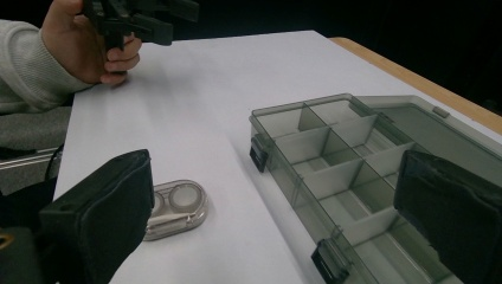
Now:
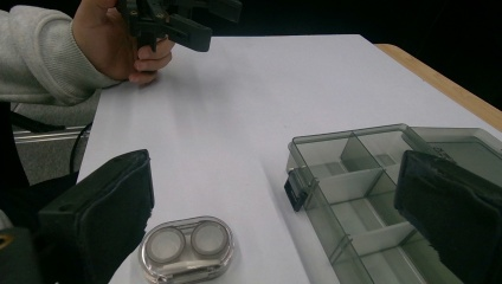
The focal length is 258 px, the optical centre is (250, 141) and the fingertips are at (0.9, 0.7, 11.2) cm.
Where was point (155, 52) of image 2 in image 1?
[123, 52]
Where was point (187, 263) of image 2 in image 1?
[166, 216]
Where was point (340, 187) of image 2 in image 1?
[295, 146]
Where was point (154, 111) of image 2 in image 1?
[128, 107]
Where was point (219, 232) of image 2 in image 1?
[193, 191]
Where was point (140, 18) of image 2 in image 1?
[106, 19]
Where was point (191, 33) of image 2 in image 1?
[154, 29]
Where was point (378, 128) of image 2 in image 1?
[326, 98]
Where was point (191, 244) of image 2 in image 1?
[169, 202]
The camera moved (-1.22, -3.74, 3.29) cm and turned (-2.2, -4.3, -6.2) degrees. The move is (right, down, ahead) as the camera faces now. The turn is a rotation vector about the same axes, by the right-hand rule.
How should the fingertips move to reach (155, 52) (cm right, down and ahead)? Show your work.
In image 1: (123, 52)
Lens distortion: small
Corrected for the turn = (123, 52) rotated by (2.2, 4.3, 6.2) degrees = (155, 32)
Shift in y = 32 - 52 = -20 px
Pixels from centre = 32 - 141 = -109 px
Depth = (focal length × move down - pixels from centre × move ahead) / shift = (258 × (-3.74) - (-109) × 3.29) / (-20) = (-964.92 - (-358.61)) / (-20) = -606.31 / (-20) = 30.3 cm
Right of the camera = (x - centre x) × depth / focal length = (155 - 250) × 30.3 / 258 = -11.2 cm
Down from the camera = (y - centre y) × depth / focal length = (52 - 141) × 30.3 / 258 = -10.5 cm
From the fingertips = (right, down, depth) - fingertips = (-11.2, -10.5, 30.3) - (0.9, 0.7, 11.2) = (-12.1, -11.2, 19.1) cm
Between the fingers? no
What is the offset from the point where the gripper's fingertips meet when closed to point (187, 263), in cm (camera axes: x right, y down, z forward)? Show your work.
In image 1: (166, 216)
Lens distortion: small
Corrected for the turn = (166, 216) rotated by (2.2, 4.3, 6.2) degrees = (181, 196)
Shift in y = 196 - 263 = -67 px
Pixels from centre = 196 - 141 = 55 px
Depth = (focal length × move down - pixels from centre × move ahead) / shift = (258 × (-3.74) - 55 × 3.29) / (-67) = (-964.92 - 180.95) / (-67) = -1145.87 / (-67) = 17.1 cm
Right of the camera = (x - centre x) × depth / focal length = (187 - 250) × 17.1 / 258 = -4.2 cm
Down from the camera = (y - centre y) × depth / focal length = (263 - 141) × 17.1 / 258 = 8.1 cm
From the fingertips = (right, down, depth) - fingertips = (-4.2, 8.1, 17.1) - (0.9, 0.7, 11.2) = (-5.1, 7.4, 5.9) cm
Between the fingers? no
